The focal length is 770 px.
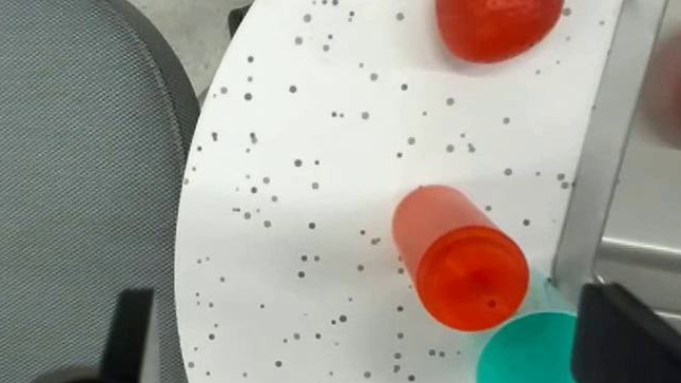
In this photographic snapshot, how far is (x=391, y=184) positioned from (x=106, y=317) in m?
0.212

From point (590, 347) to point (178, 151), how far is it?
31.0 cm

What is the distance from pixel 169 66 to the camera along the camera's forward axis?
440 mm

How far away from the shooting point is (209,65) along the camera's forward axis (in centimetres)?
88.4

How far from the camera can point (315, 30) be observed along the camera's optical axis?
0.324 m

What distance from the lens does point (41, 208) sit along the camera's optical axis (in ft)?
1.449

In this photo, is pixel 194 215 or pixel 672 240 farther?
pixel 672 240

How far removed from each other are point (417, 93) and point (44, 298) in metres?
0.267

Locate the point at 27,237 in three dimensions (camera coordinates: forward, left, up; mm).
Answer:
(446, 188, -28)

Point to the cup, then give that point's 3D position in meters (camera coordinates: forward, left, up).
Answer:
(536,375), at (0.273, -0.066, -0.063)

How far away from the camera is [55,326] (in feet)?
1.492

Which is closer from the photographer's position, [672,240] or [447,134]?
[447,134]

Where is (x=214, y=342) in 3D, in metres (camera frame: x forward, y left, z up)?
(0.356, 0.059, -0.071)

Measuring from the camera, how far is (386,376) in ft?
1.162

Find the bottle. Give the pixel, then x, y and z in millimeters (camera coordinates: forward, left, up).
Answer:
(461,265), at (244, -36, -23)

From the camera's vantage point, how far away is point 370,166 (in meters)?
0.335

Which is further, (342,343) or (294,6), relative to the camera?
(342,343)

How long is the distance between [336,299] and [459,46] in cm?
12.2

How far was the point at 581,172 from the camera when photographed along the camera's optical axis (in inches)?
12.84
